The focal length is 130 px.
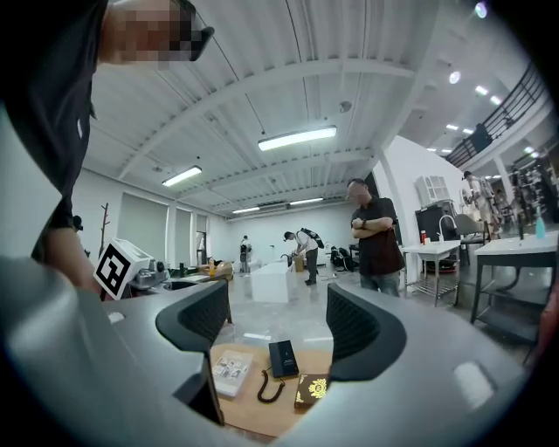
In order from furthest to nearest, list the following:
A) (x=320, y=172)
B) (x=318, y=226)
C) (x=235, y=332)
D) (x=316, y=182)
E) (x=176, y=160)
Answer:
1. (x=318, y=226)
2. (x=316, y=182)
3. (x=320, y=172)
4. (x=176, y=160)
5. (x=235, y=332)

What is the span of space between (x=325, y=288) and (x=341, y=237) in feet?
8.498

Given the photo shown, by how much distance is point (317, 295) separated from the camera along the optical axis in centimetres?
234.1

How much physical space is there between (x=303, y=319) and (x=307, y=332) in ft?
1.041

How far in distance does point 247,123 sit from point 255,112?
236mm

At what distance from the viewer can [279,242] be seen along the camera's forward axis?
5.017 meters

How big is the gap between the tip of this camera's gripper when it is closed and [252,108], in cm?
210.8

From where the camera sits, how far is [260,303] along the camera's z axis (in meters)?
2.262

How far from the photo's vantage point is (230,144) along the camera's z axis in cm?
209.3

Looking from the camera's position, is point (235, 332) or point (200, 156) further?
point (200, 156)

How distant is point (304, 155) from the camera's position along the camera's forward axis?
2.669 meters

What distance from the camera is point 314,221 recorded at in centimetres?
487.0

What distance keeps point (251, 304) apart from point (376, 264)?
2.227 meters

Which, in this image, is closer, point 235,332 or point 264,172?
point 235,332

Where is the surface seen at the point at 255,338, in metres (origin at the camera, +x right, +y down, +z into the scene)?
(-0.252, 1.378, 1.230)

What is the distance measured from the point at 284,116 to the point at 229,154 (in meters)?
1.297

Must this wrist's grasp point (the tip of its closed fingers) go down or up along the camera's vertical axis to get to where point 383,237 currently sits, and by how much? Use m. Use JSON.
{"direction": "down", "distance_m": 0.075}

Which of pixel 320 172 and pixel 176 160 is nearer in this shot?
pixel 176 160

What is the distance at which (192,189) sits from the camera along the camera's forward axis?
11.463ft

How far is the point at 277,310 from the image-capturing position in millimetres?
1928

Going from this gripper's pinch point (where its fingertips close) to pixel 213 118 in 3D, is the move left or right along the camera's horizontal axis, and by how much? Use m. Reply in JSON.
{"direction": "left", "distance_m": 0.901}

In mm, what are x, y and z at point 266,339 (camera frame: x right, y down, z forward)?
(-117, 1361, 1209)

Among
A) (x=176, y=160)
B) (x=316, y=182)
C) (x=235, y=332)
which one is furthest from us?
(x=316, y=182)

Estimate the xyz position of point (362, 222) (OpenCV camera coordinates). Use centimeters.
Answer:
(69.4, 1.4, 97.3)

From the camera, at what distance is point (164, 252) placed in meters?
3.243

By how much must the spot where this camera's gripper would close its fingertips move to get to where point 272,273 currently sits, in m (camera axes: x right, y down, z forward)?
(-0.088, 0.949, 2.276)

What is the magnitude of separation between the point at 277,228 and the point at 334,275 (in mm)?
2643
